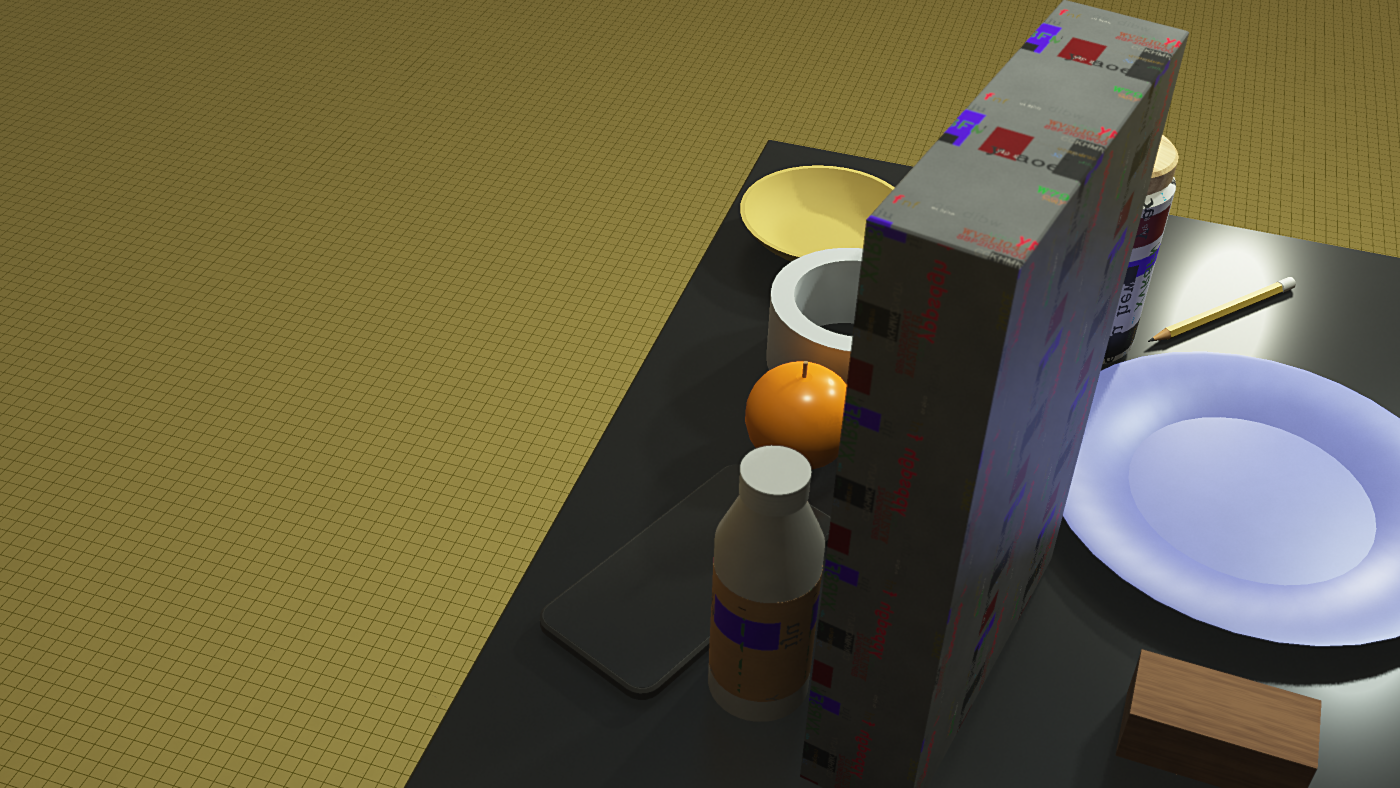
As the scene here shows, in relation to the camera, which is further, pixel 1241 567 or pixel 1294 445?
pixel 1294 445

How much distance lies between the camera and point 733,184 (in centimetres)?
249.3

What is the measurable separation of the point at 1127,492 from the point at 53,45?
2.569 m

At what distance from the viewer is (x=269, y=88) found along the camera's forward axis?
269.9 cm

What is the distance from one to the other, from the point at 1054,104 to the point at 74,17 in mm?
2789

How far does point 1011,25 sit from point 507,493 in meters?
1.630

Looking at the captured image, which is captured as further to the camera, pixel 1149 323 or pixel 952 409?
pixel 1149 323

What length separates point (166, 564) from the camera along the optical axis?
180.1 cm

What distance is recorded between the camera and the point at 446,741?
2.235 ft

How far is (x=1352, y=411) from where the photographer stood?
0.860 meters

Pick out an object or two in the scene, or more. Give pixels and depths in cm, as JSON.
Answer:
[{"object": "bottle", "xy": [765, 589], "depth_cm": 63.5}, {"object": "box", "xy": [976, 385], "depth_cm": 49.1}]

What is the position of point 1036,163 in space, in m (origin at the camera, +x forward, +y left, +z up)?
(0.504, -0.115, 0.079)

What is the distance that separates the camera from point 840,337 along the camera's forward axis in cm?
84.2

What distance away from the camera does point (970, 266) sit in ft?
1.527

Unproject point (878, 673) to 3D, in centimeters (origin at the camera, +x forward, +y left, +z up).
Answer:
(60.1, -7.3, -11.4)

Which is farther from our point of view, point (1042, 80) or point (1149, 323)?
point (1149, 323)

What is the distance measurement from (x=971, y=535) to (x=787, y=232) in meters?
0.486

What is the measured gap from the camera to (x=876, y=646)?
23.32 inches
